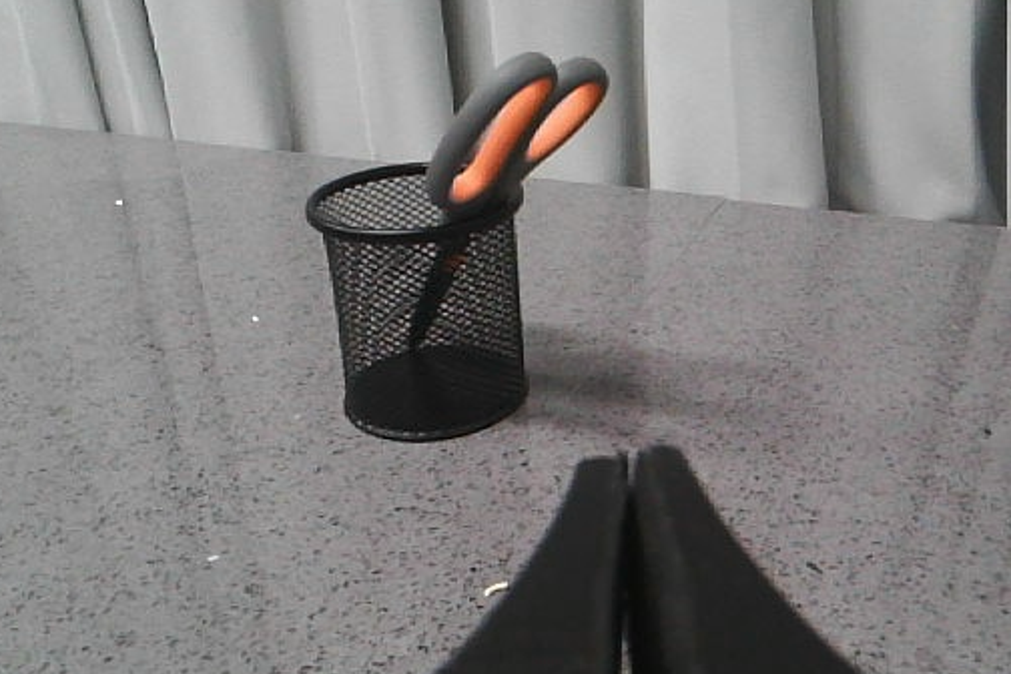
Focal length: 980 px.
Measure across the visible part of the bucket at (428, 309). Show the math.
True size ≈ 12.6 cm
Opposite edges: (412, 163), (421, 440)
Size in pixels = √((421 − 412)² + (440 − 163)²) = 277 px
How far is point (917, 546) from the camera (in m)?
0.35
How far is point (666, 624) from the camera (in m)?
0.08
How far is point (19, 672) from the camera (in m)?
0.30
